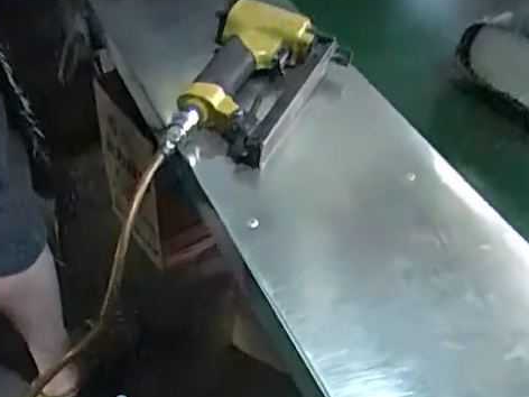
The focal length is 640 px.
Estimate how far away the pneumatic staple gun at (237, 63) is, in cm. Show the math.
Edges: (303, 14), (231, 160)
True size ~ 16.0 cm
Size in the image = sqrt((303 - 231)**2 + (160 - 14)**2) = 163 px
Distance = focal length * true size / size in the image = 640 * 16.0 / 163 = 62.8 cm
